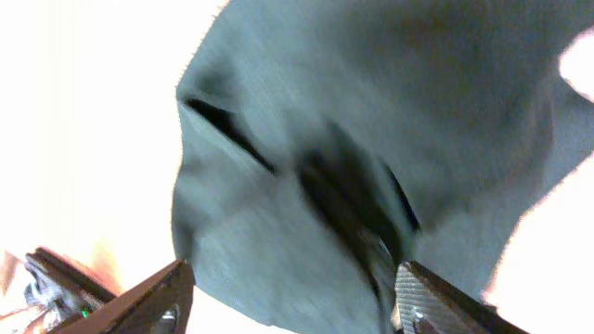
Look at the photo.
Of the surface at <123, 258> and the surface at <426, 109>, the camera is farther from the surface at <123, 258>.
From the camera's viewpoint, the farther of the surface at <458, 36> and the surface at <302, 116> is the surface at <302, 116>.
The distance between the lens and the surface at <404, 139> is 16.8 cm.
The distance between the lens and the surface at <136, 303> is 6.4 cm.
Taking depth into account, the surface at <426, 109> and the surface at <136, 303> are 15.1 cm apart.
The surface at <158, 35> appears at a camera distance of 23.1 cm.
